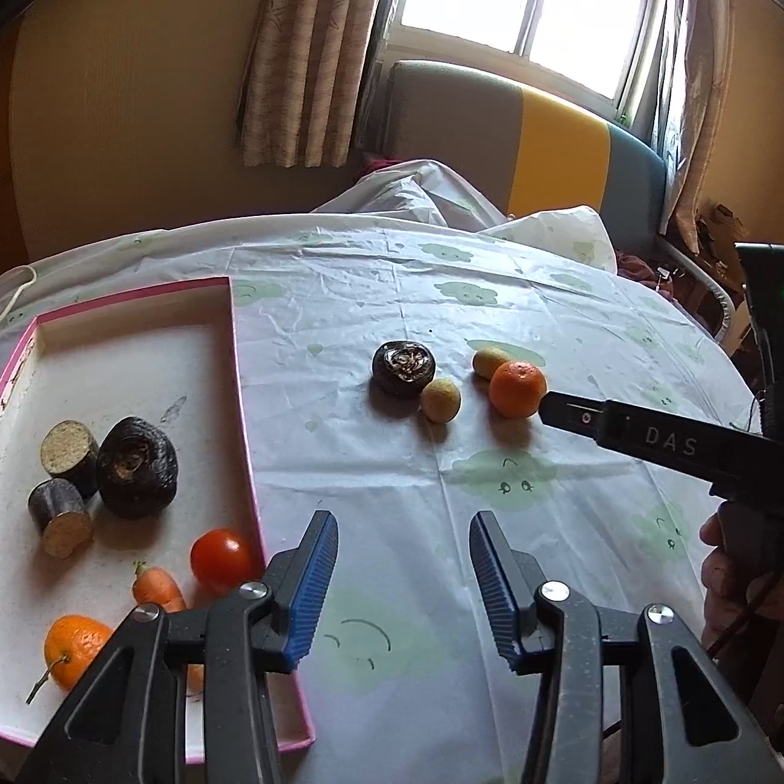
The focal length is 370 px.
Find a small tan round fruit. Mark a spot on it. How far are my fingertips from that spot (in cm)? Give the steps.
Where the fingertips would meet: at (402, 517), depth ≈ 13.1 cm
Small tan round fruit: at (439, 398), depth ≈ 22.3 cm
Ahead = object depth - fingertip depth = 22.3 - 13.1 = 9.2 cm
Right of the fingertips ≈ 2.2 cm
Down from the fingertips ≈ -4.8 cm
Total distance = √(ahead² + right² + down²) = √(9.2² + 2.2² + (-4.8)²) = 10.6 cm
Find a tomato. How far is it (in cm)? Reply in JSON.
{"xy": [224, 559], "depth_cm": 12.6}
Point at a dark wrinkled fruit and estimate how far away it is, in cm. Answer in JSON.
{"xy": [137, 469], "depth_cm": 14.0}
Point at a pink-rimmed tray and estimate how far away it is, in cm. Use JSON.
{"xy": [154, 352], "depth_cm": 22.2}
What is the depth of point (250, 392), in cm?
22.1
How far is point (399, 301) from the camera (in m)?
0.32
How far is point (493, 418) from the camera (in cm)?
24.6
